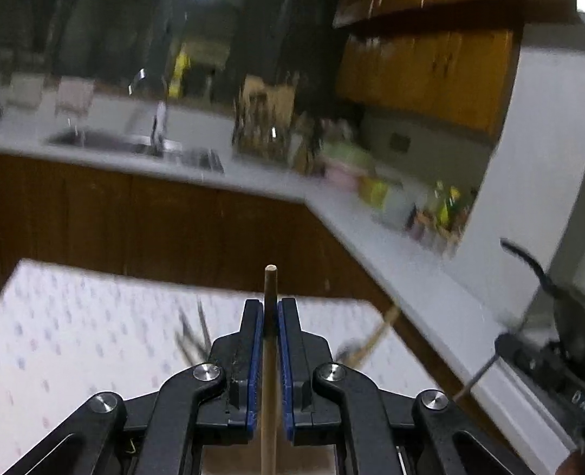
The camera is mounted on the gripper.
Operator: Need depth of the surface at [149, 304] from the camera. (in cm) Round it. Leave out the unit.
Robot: 55
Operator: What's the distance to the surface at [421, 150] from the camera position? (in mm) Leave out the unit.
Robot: 1540
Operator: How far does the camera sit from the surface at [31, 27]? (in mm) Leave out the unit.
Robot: 1209
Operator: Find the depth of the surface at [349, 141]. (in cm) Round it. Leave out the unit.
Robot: 195
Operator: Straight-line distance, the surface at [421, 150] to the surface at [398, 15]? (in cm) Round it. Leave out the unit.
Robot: 67
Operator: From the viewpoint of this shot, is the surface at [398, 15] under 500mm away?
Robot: No
